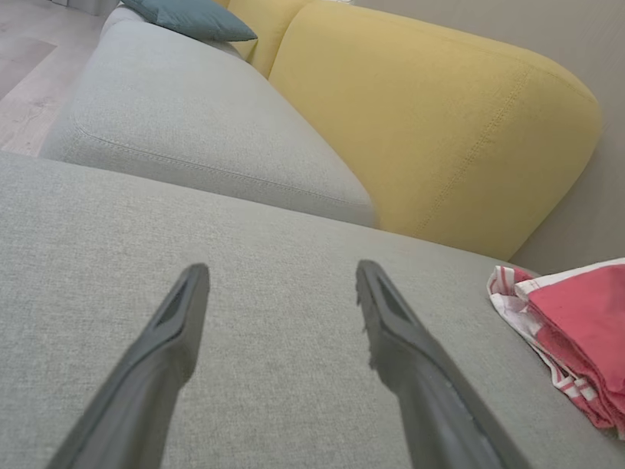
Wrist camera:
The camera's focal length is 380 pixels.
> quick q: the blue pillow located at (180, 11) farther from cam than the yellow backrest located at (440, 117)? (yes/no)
yes
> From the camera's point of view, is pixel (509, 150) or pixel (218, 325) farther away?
The farther one is pixel (509, 150).
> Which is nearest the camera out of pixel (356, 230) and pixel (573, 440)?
Pretty sure it's pixel (573, 440).
